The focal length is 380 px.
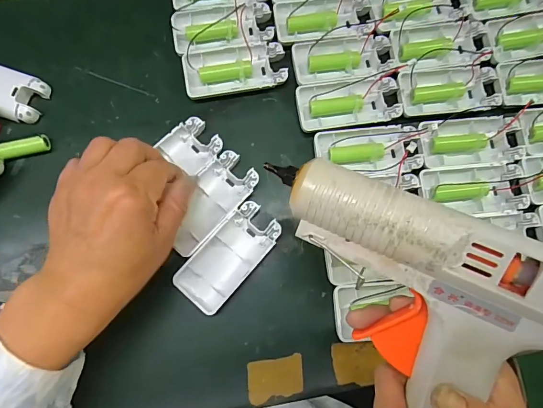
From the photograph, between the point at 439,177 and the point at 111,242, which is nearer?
the point at 111,242

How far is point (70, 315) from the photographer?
0.769 ft

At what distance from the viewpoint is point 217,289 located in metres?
0.318

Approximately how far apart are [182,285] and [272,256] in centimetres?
8.0

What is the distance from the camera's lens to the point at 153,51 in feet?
1.207

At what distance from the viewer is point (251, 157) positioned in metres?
0.350

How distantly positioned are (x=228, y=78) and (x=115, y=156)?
0.447 feet

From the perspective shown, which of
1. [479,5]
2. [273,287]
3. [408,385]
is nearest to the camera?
[408,385]

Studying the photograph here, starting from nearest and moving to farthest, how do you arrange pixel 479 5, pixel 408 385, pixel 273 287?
pixel 408 385 → pixel 273 287 → pixel 479 5

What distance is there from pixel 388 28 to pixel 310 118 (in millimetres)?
118

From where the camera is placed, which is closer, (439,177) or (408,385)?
(408,385)

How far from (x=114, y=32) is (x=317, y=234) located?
0.295 meters

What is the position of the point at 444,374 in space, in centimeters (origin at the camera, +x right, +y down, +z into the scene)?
(9.7, 9.6, 21.5)

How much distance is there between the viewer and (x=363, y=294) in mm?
315

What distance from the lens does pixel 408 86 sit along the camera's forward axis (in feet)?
1.155

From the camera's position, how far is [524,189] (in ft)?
1.124

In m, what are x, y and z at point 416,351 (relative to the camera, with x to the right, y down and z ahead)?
(0.088, 0.089, 0.231)

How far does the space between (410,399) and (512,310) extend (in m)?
0.084

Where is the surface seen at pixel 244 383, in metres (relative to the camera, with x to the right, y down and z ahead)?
(-0.022, 0.147, 0.311)

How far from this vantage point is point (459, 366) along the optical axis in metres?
0.214

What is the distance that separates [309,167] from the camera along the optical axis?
0.222m
